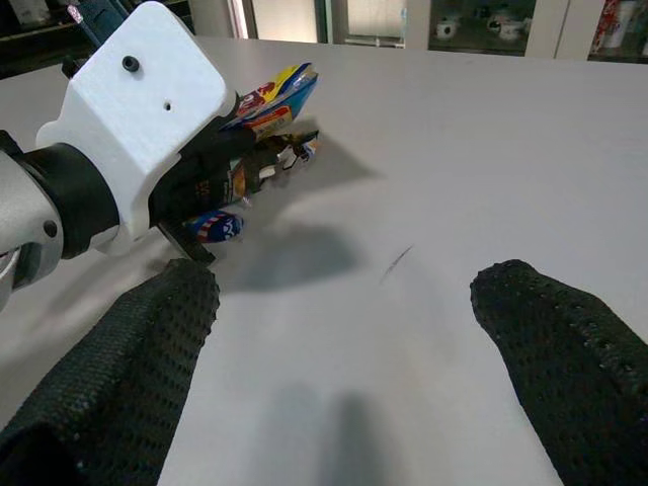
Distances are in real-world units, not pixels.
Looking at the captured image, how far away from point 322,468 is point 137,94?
0.148 meters

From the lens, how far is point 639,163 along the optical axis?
269 mm

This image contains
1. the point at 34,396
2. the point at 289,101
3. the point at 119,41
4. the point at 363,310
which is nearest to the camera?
the point at 34,396

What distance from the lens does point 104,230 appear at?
0.584 ft

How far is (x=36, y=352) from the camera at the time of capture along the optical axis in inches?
7.87

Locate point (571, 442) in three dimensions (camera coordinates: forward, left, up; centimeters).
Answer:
(7.0, -4.2, -3.5)

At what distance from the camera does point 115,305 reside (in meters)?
0.075

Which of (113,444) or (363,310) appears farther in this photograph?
(363,310)

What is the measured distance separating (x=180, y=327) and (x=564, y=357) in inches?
2.77

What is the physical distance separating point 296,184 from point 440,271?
130 millimetres

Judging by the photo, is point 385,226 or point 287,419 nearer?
point 287,419

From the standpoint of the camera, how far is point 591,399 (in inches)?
2.55

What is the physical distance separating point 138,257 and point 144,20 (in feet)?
0.481

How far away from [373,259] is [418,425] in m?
0.095

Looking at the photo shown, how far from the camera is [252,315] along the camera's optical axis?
0.203 meters

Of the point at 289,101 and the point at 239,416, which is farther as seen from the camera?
the point at 289,101

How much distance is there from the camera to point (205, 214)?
0.250 m

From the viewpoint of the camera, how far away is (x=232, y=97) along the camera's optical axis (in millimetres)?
152

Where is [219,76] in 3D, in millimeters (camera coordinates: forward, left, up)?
(141, 36, 56)

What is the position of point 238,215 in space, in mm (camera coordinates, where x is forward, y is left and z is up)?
(277, 57, 16)

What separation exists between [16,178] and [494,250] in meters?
0.218

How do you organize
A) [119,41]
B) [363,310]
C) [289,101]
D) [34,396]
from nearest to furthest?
1. [34,396]
2. [119,41]
3. [363,310]
4. [289,101]

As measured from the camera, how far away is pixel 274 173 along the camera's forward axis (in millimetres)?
310
